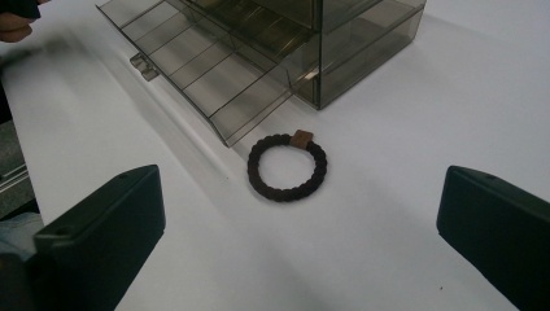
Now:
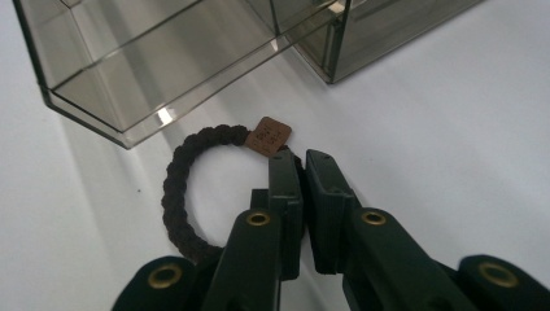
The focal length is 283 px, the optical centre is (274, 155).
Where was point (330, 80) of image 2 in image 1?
[318, 108]
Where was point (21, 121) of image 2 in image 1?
[148, 155]
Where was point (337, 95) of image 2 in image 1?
[324, 115]
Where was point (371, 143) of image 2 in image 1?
[346, 134]
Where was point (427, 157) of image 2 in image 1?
[376, 136]
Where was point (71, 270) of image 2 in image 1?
[200, 220]
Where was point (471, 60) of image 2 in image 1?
[391, 87]
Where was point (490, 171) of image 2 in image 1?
[410, 137]
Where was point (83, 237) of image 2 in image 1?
[202, 204]
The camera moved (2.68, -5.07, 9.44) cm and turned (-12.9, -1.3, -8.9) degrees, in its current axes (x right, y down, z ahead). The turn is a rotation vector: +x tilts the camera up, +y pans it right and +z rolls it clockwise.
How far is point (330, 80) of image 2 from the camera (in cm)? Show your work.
In image 1: (318, 108)
Lens distortion: small
Without the rotation = (318, 108) rotated by (12.9, 1.3, 8.9) degrees = (340, 47)
Parallax in y = 47 − 80 = -33 px
Pixels from centre = 47 − 155 = -108 px
Depth = (focal length × move down − pixels from centre × move ahead) ÷ parallax = (283 × (-5.07) − (-108) × 9.44) ÷ (-33) = (-1434.81 − (-1019.52)) ÷ (-33) = -415.29 ÷ (-33) = 12.6 cm
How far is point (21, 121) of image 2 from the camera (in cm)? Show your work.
In image 1: (148, 155)
Lens distortion: small
Without the rotation = (148, 155) rotated by (12.9, 1.3, 8.9) degrees = (158, 71)
Parallax in x = 158 − 21 = 137 px
Pixels from centre = 158 − 274 = -116 px
Depth = (focal length × move right − pixels from centre × move ahead) ÷ parallax = (283 × 2.68 − (-116) × 9.44) ÷ 137 = (758.44 − (-1095.04)) ÷ 137 = 1853.48 ÷ 137 = 13.5 cm
